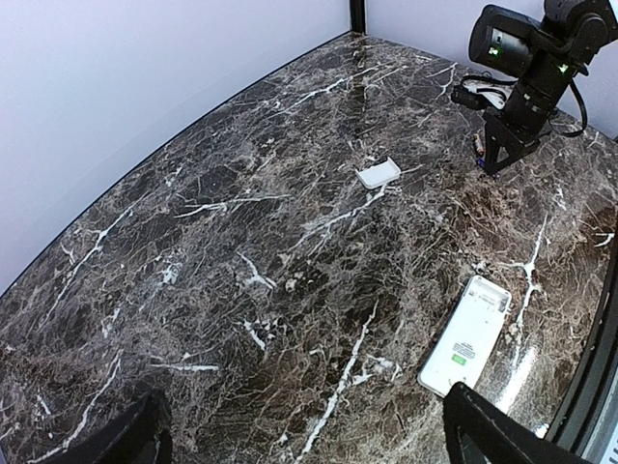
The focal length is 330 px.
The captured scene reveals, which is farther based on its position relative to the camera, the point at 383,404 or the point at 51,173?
the point at 51,173

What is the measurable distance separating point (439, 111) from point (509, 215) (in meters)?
0.234

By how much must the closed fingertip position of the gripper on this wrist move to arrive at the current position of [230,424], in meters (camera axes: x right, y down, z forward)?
(-0.073, 0.138, 0.197)

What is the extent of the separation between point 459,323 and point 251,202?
0.303m

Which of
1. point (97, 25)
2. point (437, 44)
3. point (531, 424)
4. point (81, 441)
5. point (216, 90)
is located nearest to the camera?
point (531, 424)

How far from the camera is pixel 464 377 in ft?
0.883

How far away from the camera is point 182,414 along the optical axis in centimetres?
30.0

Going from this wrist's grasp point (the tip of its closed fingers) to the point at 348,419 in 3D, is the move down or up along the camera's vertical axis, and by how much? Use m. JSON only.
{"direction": "down", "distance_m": 0.123}

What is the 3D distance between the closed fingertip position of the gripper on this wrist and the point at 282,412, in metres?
0.235

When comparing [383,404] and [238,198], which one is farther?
[238,198]

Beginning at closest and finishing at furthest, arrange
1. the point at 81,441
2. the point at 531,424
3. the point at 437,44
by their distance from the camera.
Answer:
1. the point at 531,424
2. the point at 81,441
3. the point at 437,44

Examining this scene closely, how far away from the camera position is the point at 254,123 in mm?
556

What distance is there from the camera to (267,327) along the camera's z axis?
34.7 cm

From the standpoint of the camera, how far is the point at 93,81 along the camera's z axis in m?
0.423

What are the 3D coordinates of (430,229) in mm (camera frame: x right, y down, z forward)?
(159, -5, 387)

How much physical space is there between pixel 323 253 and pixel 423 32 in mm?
672

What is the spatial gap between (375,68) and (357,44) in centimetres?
13.4

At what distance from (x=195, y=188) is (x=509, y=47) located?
453mm

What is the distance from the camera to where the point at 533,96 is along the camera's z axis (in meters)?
0.289

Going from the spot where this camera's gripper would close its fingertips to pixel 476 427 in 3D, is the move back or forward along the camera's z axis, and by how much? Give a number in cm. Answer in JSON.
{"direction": "back", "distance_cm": 2.3}

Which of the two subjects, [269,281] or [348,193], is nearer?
[269,281]

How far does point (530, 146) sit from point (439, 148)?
0.505ft

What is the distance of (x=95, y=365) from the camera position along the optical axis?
0.338 metres

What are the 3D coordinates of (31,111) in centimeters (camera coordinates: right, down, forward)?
(-41.3, -18.6, 36.6)

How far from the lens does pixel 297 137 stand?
516 mm

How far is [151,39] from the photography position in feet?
1.497

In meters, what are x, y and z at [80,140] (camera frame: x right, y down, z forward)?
(-0.369, -0.155, 0.456)
